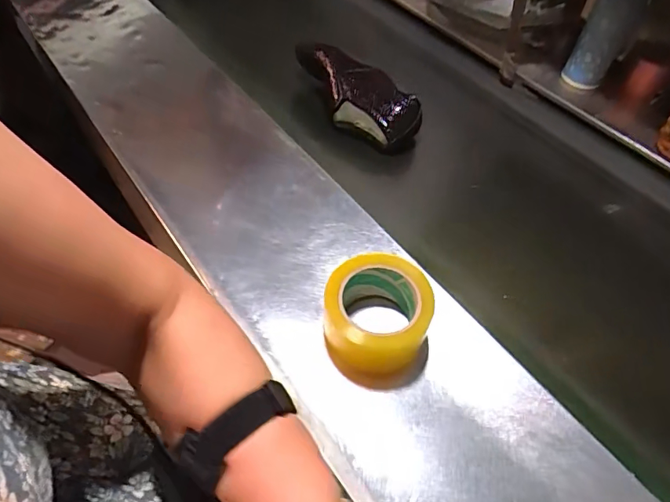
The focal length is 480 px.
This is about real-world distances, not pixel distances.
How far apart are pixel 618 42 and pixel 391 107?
0.46 meters

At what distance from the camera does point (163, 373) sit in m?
0.29

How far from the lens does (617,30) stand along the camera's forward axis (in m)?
0.84

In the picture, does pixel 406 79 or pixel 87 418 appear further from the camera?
pixel 406 79

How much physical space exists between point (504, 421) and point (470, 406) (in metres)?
0.04

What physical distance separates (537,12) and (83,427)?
931 mm

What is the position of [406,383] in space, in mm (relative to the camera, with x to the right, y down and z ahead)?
(75, 140, 499)

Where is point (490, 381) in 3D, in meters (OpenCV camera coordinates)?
(0.160, 0.134, 0.490)

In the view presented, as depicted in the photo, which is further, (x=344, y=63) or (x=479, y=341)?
(x=344, y=63)

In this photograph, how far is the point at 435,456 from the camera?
455 mm

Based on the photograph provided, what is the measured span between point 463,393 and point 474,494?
93 millimetres

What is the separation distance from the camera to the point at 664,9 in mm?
817

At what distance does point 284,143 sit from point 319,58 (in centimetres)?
18.9

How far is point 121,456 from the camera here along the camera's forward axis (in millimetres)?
367

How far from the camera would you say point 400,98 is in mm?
753

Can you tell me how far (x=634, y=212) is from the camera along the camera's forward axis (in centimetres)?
70.1

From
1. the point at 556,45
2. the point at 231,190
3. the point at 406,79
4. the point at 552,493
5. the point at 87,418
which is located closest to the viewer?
the point at 87,418

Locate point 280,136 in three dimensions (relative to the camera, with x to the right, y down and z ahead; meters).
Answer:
(-0.080, -0.167, 0.695)

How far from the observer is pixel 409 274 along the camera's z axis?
49.7 centimetres

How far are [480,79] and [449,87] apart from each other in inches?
3.36

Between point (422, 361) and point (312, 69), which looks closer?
point (422, 361)

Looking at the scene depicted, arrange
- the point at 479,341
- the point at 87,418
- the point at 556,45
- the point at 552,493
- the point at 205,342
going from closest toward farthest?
the point at 205,342
the point at 87,418
the point at 552,493
the point at 479,341
the point at 556,45

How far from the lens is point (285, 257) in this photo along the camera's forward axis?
57.8 centimetres
